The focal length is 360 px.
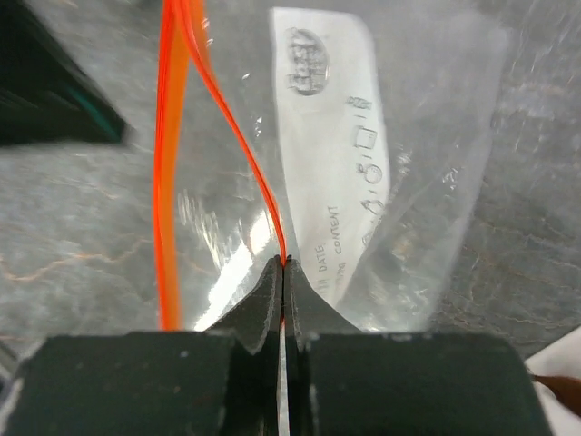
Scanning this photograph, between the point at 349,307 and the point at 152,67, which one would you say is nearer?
the point at 349,307

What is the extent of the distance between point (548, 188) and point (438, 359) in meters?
0.326

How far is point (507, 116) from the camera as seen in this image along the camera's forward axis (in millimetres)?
296

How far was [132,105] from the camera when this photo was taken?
13.73 inches

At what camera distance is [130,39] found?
1.162 feet

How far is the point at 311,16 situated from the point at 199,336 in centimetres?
35.3

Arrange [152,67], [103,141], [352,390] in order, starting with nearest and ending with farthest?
1. [352,390]
2. [103,141]
3. [152,67]

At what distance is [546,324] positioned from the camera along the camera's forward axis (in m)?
0.281

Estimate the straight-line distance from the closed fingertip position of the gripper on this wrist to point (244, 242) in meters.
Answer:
0.177

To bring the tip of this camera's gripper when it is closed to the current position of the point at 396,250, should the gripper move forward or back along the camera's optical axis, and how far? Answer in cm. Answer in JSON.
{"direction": "forward", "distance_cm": 15.3}

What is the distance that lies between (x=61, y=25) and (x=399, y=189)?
0.383 meters

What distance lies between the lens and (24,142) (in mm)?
160

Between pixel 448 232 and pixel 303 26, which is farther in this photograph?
pixel 303 26

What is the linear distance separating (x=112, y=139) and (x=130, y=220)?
0.169 m

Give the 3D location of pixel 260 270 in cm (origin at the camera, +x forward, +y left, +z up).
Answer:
(31.8, 2.5, -4.6)

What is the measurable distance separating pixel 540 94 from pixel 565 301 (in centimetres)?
17.1

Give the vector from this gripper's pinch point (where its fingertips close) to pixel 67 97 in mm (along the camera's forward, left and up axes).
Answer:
(12, 100, 76)

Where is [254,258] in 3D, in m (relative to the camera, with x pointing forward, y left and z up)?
(0.320, 0.031, -0.036)

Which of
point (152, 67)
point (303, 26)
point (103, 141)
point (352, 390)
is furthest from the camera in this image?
point (152, 67)

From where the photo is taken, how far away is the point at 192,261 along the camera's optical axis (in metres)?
0.328

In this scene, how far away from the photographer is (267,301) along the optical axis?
0.098m

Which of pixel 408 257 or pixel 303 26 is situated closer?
pixel 408 257

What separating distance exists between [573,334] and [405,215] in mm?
156

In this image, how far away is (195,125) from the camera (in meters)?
0.337

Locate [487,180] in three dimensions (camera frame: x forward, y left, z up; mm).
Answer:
(295, -167, 32)

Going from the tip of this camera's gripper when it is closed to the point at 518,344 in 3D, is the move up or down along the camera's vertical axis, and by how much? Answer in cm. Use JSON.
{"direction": "down", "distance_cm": 8.1}

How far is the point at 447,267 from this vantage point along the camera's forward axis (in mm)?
295
